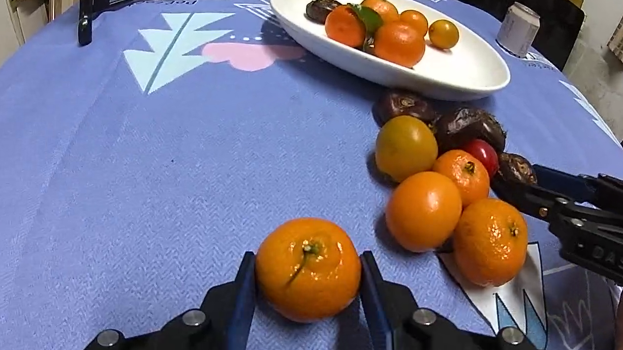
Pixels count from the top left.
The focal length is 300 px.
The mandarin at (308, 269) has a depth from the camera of 0.098 meters.
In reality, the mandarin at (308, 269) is 0.038 meters wide.
